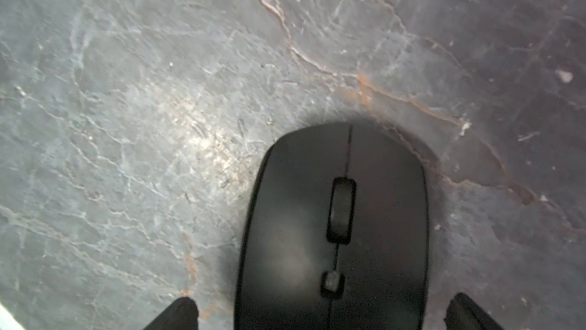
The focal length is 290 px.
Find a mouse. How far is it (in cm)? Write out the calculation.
Location: (331, 290)
Opposite edges: (239, 264), (427, 286)
Span in the image = √((427 − 239)² + (286 − 264)²) = 189 px
Physical span ≈ 5.6 cm
Distance from the camera = focal length × physical span / span in the image = 290 × 5.6 / 189 = 8.6 cm
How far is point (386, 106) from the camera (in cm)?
10.0
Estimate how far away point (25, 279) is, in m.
0.118
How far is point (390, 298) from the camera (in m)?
0.084
